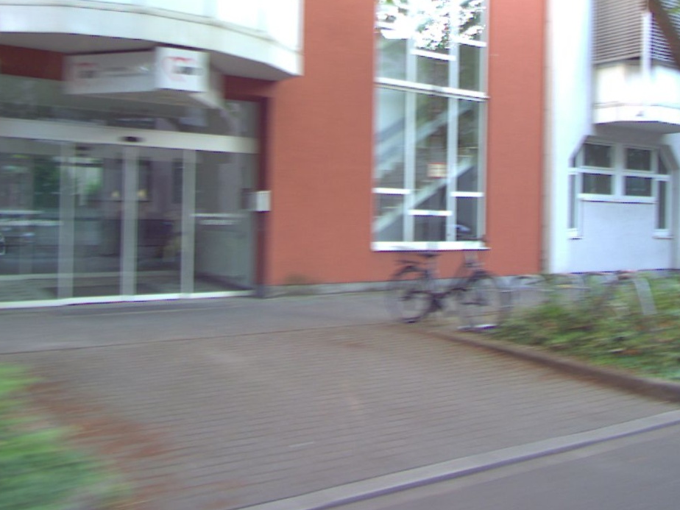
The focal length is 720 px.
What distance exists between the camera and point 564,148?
15123mm

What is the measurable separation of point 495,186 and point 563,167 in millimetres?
1830

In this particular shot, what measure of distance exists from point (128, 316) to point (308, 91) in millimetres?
4822

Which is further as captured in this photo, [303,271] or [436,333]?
[303,271]

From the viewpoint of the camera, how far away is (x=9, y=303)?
32.1 ft

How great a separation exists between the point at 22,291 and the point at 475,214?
8.29 m

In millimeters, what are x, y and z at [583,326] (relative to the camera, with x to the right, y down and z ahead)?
(2535, 706, 7631)

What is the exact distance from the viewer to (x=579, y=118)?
50.6ft

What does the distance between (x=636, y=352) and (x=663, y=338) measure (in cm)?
27

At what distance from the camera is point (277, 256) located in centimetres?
1164

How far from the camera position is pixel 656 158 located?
1791 centimetres

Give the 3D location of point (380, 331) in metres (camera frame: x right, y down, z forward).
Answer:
(0.47, 0.85, 8.59)

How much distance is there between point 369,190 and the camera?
1266cm

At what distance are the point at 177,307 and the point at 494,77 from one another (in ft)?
26.3

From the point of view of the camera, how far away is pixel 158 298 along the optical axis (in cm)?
1081

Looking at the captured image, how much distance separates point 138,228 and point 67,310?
9850 mm

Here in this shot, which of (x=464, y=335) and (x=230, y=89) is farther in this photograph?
(x=230, y=89)

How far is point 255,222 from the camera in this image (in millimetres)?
11687

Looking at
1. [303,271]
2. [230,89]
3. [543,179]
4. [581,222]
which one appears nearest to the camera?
[230,89]

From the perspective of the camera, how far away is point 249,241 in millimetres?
11854

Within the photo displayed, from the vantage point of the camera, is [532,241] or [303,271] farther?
[532,241]

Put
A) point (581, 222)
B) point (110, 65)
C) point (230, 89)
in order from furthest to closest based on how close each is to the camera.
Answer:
point (581, 222)
point (230, 89)
point (110, 65)

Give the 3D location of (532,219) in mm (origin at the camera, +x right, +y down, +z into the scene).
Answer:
(3997, -707, 15052)
